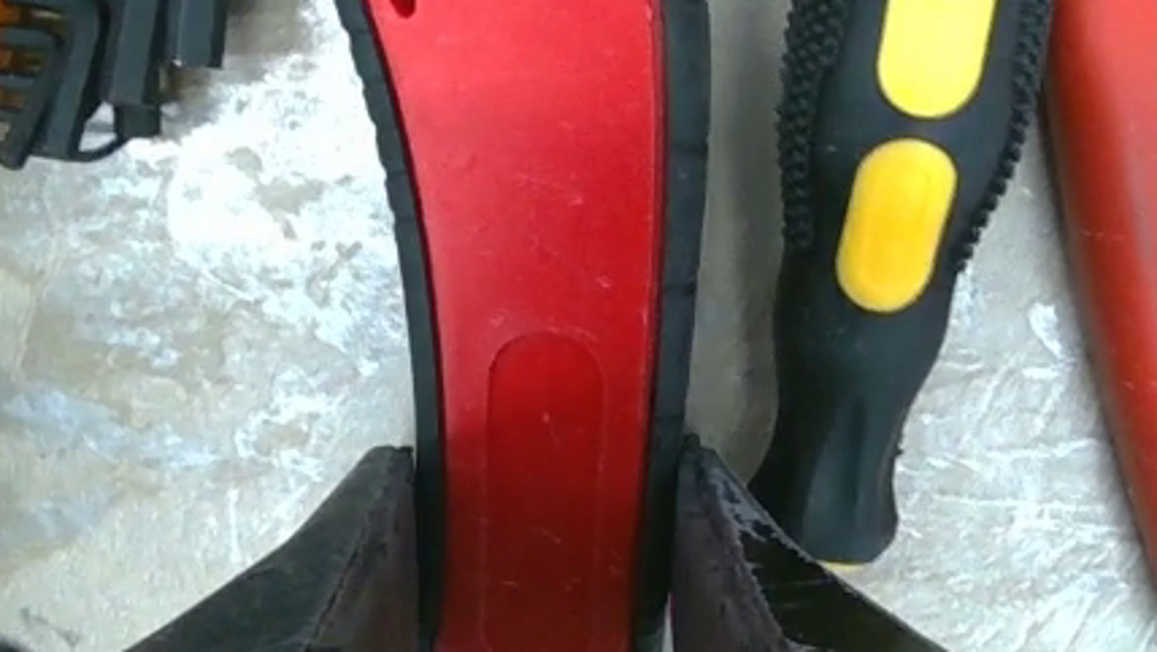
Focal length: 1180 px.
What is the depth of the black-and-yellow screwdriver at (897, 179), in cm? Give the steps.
True size ≈ 2.2 cm
Edge pixels: (781, 163), (998, 194)
Size in pixels = √((998 - 781)² + (194 - 163)²) = 219 px
Distance from the camera = focal length · true size / size in pixels = 1180 · 2.2 / 219 = 11.9 cm
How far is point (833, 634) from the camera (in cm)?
8.5
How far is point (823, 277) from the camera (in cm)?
12.3
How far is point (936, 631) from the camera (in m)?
0.153
